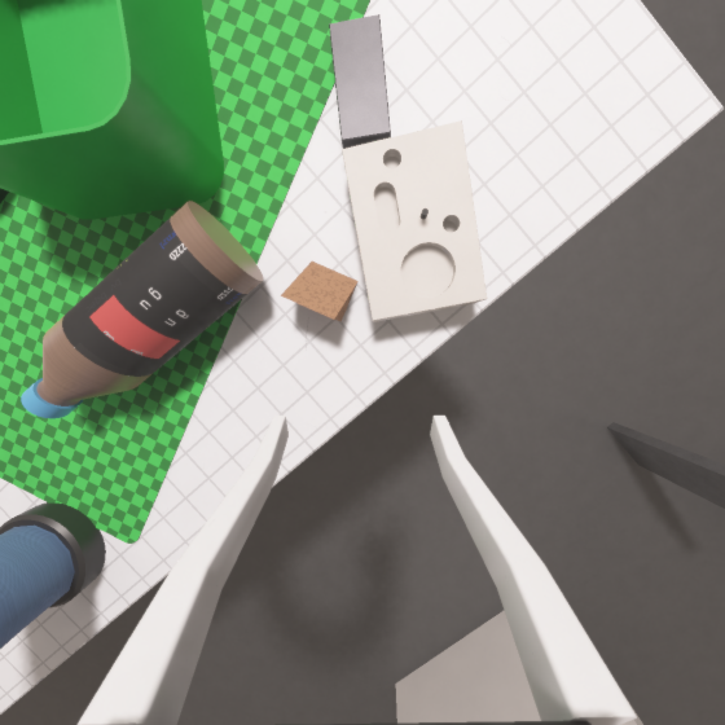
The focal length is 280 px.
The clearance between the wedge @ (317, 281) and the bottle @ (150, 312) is 20 millimetres.
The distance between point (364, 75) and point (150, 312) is 213 millimetres.
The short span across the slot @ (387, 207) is 15 millimetres.
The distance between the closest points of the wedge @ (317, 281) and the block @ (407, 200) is 6 millimetres.
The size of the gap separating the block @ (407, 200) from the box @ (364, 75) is 8 millimetres.
